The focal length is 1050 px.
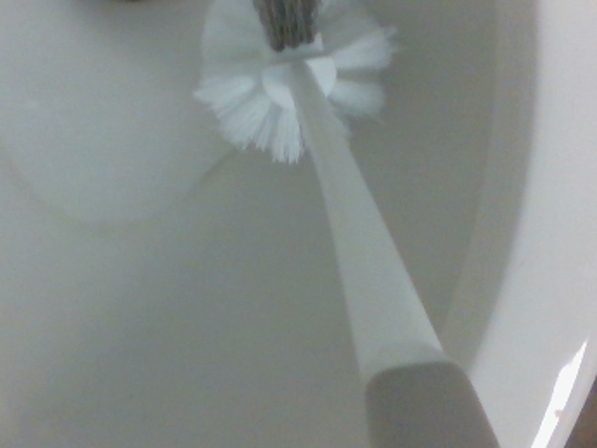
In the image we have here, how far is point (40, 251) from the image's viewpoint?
47.9cm

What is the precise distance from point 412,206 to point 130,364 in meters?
0.149

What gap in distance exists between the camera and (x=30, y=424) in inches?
17.24

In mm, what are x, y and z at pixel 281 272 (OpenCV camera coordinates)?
(-8, 21, 461)

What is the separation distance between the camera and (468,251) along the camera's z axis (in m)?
0.362

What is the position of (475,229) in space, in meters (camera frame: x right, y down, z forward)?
(0.059, 0.002, 0.360)

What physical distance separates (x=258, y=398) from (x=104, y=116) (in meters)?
0.162

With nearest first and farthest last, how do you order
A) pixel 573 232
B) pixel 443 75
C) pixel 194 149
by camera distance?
pixel 573 232, pixel 443 75, pixel 194 149

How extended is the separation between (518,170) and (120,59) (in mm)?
245

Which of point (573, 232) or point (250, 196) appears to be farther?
point (250, 196)

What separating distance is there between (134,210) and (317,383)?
0.420ft

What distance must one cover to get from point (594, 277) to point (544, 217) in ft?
0.083

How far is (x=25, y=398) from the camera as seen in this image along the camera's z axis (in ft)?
1.457

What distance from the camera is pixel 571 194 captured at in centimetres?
34.3

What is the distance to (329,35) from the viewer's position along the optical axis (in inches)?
17.10

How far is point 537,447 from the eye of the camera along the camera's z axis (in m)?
0.350

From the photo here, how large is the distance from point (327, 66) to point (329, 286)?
9.3 cm

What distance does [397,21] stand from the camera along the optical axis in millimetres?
418

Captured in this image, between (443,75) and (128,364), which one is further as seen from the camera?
(128,364)

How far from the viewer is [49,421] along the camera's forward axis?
1.447 feet

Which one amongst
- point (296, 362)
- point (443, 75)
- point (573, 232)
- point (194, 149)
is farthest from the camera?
point (194, 149)

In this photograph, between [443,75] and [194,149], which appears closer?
[443,75]

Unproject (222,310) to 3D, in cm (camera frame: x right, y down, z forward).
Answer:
(-3.4, 3.8, 46.4)
